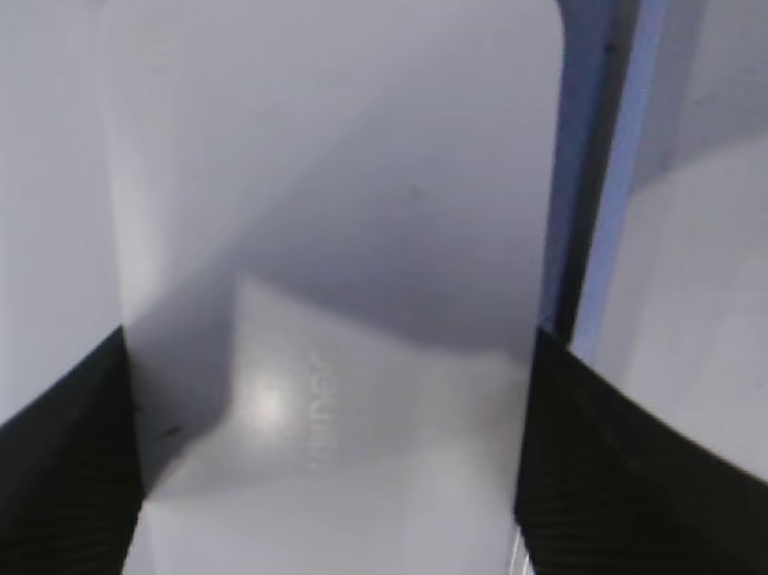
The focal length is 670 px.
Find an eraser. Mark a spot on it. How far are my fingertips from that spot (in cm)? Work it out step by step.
Where the fingertips would meet: at (325, 361), depth ≈ 12.1 cm
Eraser: at (329, 192), depth ≈ 9.7 cm
Forward = object depth − fingertip depth = 9.7 − 12.1 = -2.4 cm
Right of the fingertips ≈ 0.1 cm
Down from the fingertips ≈ -2.9 cm
Straight-line distance = √(forward² + right² + down²) = √((-2.4)² + 0.1² + (-2.9)²) = 3.8 cm
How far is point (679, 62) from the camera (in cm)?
12.0
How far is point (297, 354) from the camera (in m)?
0.10
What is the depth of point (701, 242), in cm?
13.0
